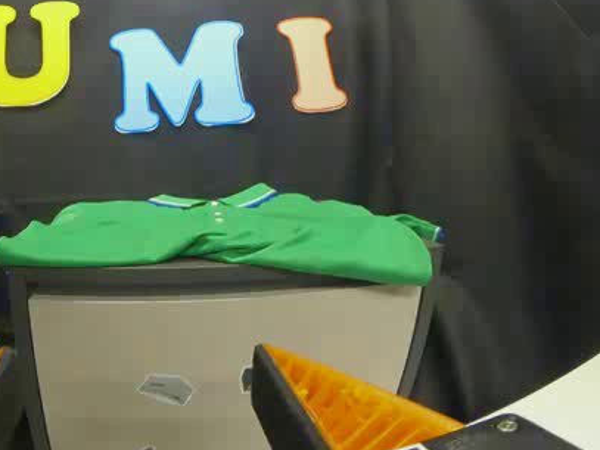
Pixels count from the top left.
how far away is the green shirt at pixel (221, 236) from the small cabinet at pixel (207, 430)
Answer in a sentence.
A string stretched from the small cabinet at pixel (207, 430) to the green shirt at pixel (221, 236) would measure 23.1 cm.
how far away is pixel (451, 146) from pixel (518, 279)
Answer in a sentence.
A string stretched from pixel (518, 279) to pixel (451, 146) would measure 40.6 cm.
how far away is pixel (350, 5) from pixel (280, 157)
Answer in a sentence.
A string stretched from pixel (280, 157) to pixel (350, 5) would measure 54.7 cm.
